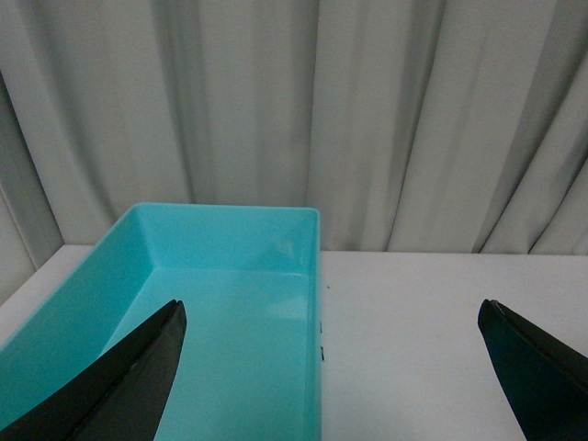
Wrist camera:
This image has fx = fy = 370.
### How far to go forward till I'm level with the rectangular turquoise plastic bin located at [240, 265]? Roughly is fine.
0.34 metres

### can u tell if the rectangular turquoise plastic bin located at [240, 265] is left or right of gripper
Left

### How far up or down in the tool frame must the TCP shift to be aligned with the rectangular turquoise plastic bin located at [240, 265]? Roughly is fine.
Down 0.23 metres

